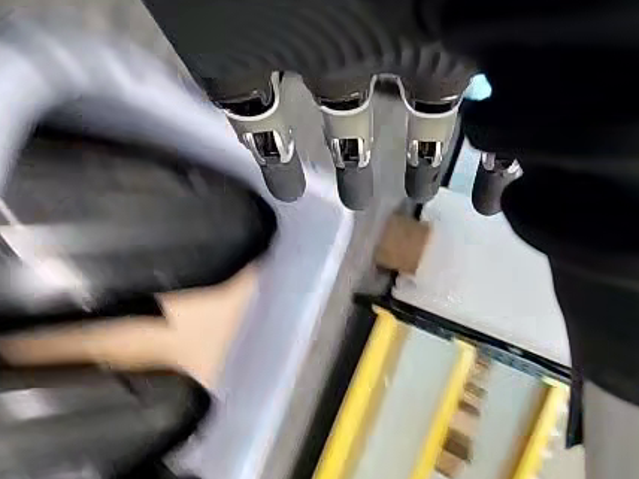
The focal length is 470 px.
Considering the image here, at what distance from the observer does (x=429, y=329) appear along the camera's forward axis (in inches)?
54.71

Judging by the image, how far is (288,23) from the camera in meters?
0.085

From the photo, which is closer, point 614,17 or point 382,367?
point 614,17

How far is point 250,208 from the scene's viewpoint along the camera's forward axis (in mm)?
427

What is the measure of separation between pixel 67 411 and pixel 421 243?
1.215 metres

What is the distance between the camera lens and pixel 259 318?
0.494 metres

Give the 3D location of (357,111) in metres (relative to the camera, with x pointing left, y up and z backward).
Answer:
(-0.011, 0.037, -0.140)

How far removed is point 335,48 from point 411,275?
4.825 feet

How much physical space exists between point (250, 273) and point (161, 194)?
0.132m

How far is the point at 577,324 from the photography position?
0.063 meters

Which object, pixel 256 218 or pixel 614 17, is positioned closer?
pixel 614 17

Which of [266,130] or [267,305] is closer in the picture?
[266,130]

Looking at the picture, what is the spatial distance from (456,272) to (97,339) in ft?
4.149

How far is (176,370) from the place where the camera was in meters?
0.409

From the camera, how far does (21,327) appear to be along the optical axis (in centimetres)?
29.8

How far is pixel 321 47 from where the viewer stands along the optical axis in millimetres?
90

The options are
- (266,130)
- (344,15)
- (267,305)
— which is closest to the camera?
(344,15)

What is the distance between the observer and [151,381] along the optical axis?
38.2 cm

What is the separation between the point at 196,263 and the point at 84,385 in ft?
0.387

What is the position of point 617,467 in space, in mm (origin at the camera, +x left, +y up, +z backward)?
(-46, -35, -64)

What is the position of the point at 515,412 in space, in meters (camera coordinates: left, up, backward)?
(-0.572, -0.505, -1.263)

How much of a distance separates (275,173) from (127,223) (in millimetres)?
204

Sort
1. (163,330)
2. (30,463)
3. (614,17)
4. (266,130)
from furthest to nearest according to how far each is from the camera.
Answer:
(163,330) → (30,463) → (266,130) → (614,17)
